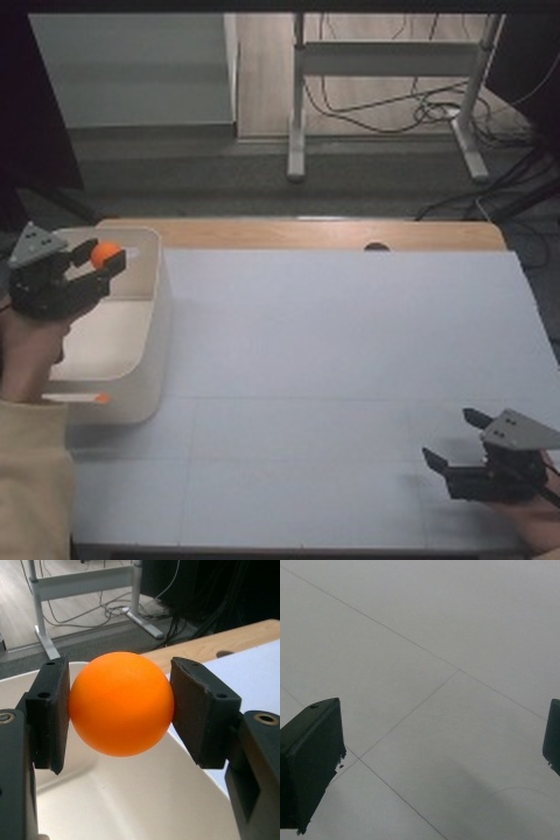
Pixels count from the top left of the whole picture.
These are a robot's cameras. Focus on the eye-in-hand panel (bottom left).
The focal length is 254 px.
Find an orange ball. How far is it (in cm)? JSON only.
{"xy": [121, 702], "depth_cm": 9.9}
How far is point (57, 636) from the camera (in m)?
1.932
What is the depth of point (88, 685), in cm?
10.5
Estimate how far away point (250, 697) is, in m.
0.411
